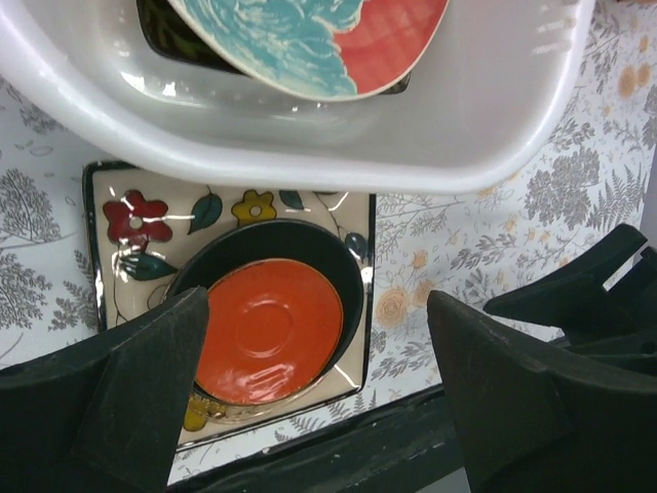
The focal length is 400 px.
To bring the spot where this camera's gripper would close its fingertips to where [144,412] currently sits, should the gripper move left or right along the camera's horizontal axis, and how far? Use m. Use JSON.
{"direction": "left", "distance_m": 0.041}

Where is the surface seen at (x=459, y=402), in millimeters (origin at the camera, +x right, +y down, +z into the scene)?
(40, 44, 116)

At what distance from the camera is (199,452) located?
0.327 meters

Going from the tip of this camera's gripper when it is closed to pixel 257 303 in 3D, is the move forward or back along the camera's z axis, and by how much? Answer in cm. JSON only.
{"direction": "forward", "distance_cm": 13.3}

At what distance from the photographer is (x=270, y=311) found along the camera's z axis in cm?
29.1

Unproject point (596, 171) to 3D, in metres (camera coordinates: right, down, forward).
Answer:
(0.366, -0.105, 0.526)

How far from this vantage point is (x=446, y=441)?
489mm

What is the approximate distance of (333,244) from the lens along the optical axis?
290mm

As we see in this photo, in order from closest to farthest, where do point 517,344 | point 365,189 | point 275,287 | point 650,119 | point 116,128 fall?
1. point 517,344
2. point 116,128
3. point 365,189
4. point 275,287
5. point 650,119

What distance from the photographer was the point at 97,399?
0.076m

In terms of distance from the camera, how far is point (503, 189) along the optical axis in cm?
44.2

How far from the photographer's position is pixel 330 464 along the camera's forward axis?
1.323ft

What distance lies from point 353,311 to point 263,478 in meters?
0.184

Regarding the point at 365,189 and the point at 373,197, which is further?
the point at 373,197

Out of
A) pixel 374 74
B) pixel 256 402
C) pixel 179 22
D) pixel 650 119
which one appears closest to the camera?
pixel 179 22

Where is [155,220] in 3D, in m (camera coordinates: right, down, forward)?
(-0.108, -0.020, 0.262)

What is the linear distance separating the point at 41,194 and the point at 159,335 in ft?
0.625

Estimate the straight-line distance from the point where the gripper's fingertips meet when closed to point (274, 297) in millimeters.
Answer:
141

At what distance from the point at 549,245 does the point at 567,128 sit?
143mm

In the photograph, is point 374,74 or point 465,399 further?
point 374,74

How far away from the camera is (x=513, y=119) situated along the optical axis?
228mm

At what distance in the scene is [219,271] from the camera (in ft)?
0.847

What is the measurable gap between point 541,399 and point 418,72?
0.903 feet

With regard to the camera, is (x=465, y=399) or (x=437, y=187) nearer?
(x=465, y=399)

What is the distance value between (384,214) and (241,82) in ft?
0.550

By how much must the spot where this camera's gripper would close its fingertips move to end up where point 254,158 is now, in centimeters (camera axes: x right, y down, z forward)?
(-2.4, -5.3, 0.5)

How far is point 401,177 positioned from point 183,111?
0.156 meters
